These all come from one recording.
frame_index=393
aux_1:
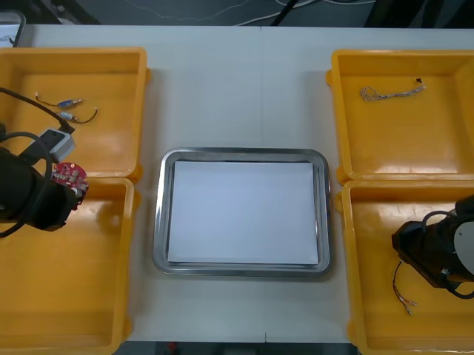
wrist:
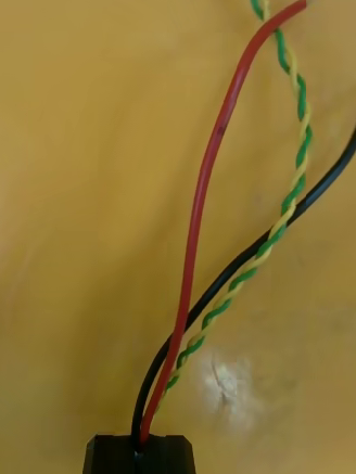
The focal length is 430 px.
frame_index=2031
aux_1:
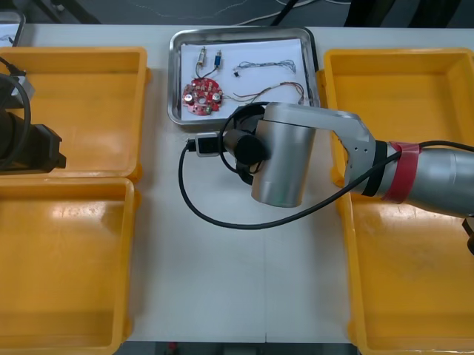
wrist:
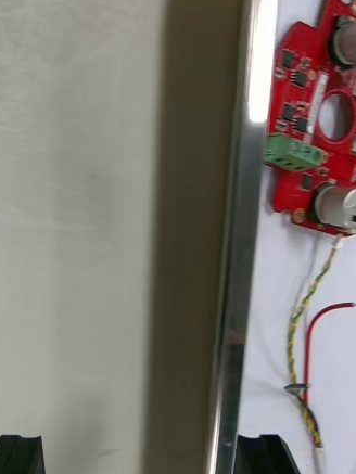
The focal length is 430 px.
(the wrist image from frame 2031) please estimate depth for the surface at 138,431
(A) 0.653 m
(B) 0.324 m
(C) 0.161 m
C
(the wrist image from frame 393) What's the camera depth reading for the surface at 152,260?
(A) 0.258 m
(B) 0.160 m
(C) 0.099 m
C
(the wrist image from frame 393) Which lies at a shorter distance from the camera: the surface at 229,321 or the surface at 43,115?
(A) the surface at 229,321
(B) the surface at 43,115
B
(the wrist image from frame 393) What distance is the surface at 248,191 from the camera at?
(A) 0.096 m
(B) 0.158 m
A
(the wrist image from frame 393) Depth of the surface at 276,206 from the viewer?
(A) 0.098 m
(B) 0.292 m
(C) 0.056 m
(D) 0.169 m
A
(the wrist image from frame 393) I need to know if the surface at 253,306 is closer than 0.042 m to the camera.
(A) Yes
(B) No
B
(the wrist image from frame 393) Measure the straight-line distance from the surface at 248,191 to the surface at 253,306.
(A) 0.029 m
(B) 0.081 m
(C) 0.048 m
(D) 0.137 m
A
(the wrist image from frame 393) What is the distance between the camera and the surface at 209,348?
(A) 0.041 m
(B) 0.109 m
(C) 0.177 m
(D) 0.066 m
B
